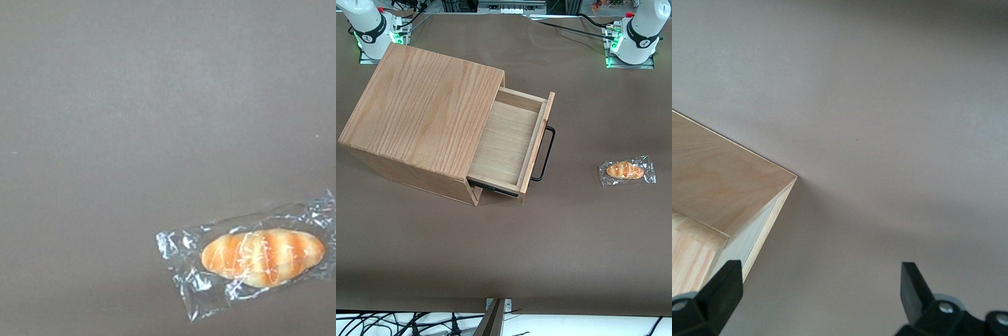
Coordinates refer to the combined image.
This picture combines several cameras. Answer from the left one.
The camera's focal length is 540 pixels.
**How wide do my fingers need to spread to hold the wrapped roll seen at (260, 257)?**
65mm

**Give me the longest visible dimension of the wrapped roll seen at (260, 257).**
137mm

